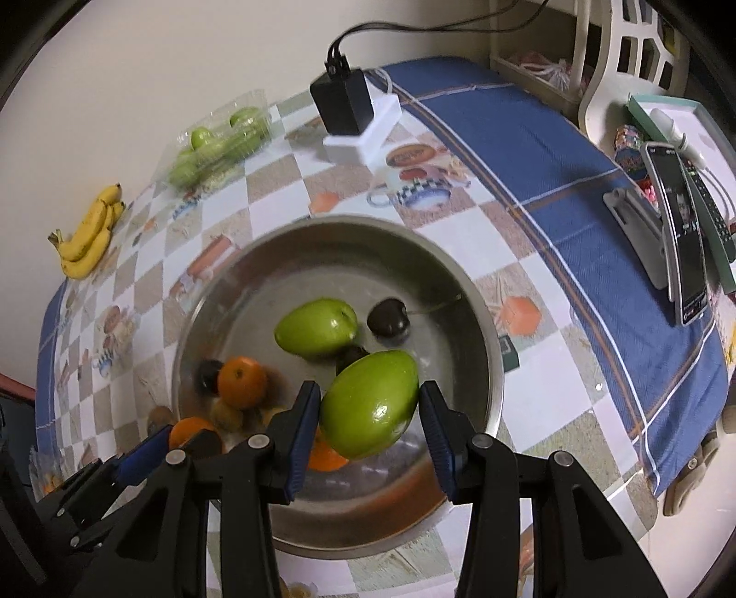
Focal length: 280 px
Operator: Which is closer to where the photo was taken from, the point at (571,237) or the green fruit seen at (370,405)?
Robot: the green fruit seen at (370,405)
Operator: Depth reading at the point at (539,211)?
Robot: approximately 203 mm
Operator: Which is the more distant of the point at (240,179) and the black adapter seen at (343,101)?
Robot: the point at (240,179)
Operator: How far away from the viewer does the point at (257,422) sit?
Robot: approximately 191 mm
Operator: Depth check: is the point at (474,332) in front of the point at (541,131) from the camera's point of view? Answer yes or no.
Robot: yes
